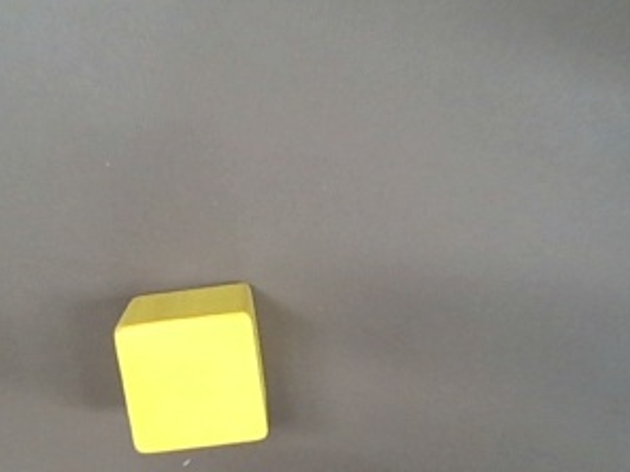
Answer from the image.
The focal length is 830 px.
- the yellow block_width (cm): 5
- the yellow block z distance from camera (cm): 29
